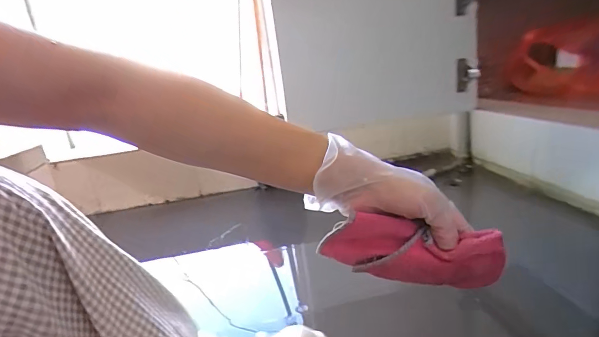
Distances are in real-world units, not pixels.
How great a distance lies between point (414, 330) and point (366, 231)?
1.936ft

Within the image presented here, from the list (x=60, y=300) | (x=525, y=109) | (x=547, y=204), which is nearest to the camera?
(x=60, y=300)

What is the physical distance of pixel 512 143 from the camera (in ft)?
3.896

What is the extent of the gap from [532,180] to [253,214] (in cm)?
96.3

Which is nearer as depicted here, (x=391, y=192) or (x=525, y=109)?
(x=391, y=192)

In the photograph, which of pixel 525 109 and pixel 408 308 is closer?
pixel 525 109

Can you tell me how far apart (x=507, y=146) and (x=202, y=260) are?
131.5 cm

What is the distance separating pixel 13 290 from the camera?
0.837ft

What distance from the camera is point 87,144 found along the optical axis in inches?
56.56

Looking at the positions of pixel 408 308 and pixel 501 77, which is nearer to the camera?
pixel 501 77

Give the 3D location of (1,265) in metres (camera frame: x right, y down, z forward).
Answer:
(-0.200, 0.065, 0.252)

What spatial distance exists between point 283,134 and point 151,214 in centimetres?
132.4

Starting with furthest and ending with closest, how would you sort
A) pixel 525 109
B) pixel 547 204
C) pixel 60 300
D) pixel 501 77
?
pixel 547 204 > pixel 501 77 > pixel 525 109 > pixel 60 300

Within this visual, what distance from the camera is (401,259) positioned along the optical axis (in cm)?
32.3

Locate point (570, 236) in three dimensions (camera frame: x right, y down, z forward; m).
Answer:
(0.743, 0.186, 1.029)

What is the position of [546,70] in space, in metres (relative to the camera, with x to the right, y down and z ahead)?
(0.436, -0.172, 0.661)

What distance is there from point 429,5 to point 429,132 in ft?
2.082

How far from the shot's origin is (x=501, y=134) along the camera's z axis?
1194 mm

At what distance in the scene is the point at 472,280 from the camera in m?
0.317

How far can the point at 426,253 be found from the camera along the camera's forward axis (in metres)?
0.318

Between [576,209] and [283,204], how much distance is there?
36.51 inches

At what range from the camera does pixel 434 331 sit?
0.806 meters

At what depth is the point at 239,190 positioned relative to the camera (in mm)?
1482
